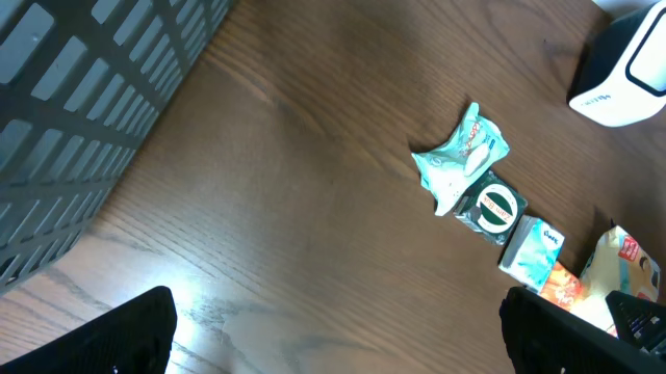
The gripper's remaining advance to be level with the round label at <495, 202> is 266 millimeters.
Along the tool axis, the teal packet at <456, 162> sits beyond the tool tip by 269 millimeters.
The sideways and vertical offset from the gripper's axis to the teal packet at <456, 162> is 130 millimeters right and 63 millimeters down.
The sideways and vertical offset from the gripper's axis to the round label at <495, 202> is 182 millimeters right and 110 millimeters down.
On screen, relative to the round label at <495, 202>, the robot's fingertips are lower.
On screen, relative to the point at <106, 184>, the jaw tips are lower.
